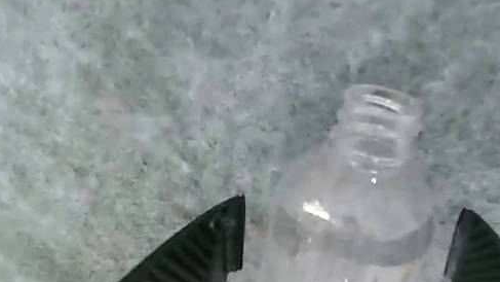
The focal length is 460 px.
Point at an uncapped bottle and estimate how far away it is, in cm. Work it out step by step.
Pixel: (353, 200)
Opposite edges: (269, 227), (422, 256)
Span in pixels = √((422 − 269)² + (256 − 227)²) = 156 px
Real span ≈ 5.0 cm
Depth = focal length × real span / span in pixels = 460 × 5.0 / 156 = 14.7 cm
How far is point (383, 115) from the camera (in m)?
0.129
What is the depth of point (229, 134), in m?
0.134
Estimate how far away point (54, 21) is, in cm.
12.2
